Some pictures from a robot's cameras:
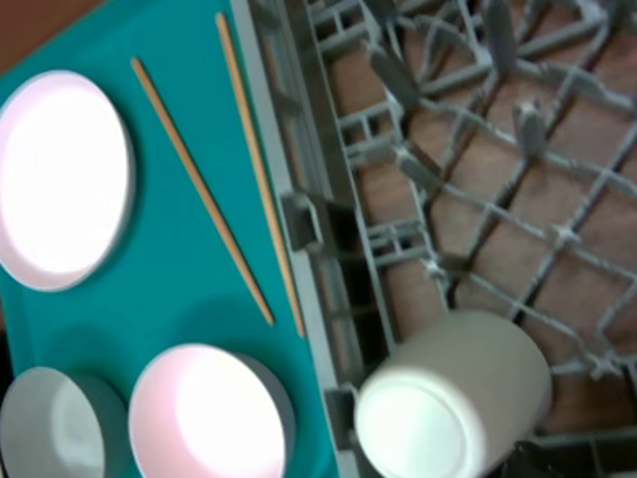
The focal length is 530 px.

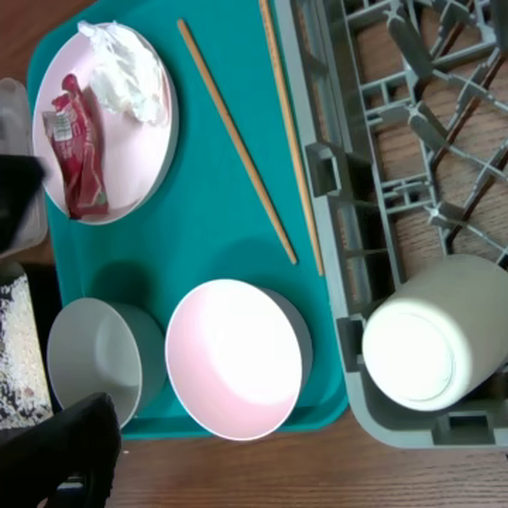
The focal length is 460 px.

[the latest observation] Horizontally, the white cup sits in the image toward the right.
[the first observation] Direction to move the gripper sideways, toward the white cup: right.
